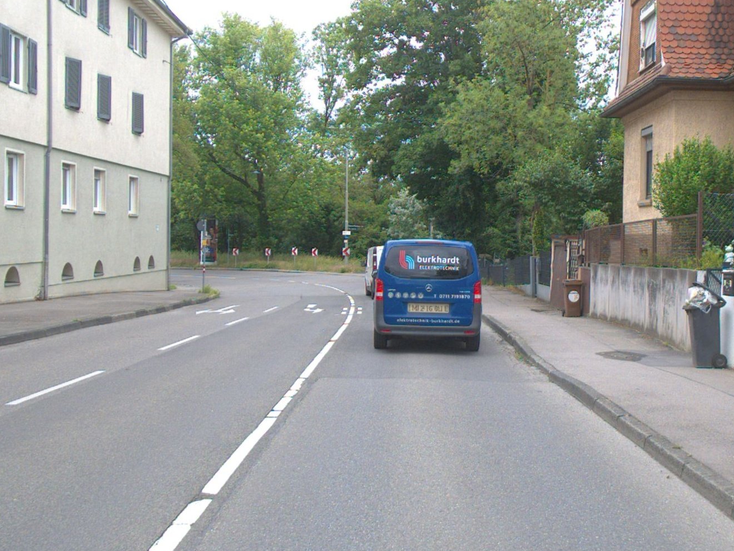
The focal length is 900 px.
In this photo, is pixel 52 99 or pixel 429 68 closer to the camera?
pixel 52 99

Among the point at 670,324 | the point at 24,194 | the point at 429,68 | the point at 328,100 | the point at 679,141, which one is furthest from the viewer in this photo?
the point at 328,100

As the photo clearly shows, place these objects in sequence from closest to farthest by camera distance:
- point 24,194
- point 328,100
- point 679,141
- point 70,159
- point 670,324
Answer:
point 670,324, point 679,141, point 24,194, point 70,159, point 328,100

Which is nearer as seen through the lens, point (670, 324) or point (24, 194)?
point (670, 324)

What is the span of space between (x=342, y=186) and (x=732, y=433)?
64380mm

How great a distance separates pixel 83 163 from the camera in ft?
97.2

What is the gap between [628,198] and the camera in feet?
77.2

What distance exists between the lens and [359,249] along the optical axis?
244ft

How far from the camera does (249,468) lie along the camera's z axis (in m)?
6.64

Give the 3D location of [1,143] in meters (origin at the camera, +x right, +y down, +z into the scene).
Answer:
(-9.29, -3.23, 23.70)

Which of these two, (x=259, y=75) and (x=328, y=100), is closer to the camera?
(x=259, y=75)

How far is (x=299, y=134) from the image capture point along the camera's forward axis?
75.3 meters

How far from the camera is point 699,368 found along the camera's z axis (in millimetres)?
11952

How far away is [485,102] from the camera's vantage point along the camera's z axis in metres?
33.4

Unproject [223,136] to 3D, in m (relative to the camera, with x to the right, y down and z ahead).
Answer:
(-10.54, -9.70, 67.03)

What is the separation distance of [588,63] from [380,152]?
42.4 ft

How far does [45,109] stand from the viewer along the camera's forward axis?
26.3 meters

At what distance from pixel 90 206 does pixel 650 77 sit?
61.3 feet

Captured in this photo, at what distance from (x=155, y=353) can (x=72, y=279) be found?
50.0 ft

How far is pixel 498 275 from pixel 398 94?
12.3 m

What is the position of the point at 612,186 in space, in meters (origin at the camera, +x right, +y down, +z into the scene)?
(8.17, -2.83, 29.46)

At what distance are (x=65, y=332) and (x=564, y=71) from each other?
59.5 ft

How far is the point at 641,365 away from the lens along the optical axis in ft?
41.1
